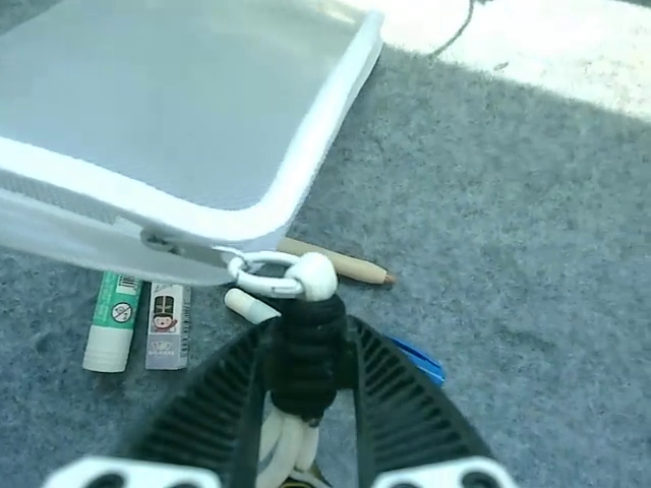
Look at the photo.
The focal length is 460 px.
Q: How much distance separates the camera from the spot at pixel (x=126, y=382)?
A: 0.23 m or so.
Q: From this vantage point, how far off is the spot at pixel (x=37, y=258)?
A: That's 0.24 m.
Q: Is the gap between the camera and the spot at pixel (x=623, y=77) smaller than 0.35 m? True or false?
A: True.
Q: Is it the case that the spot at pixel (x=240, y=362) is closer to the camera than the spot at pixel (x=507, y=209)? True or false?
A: True.
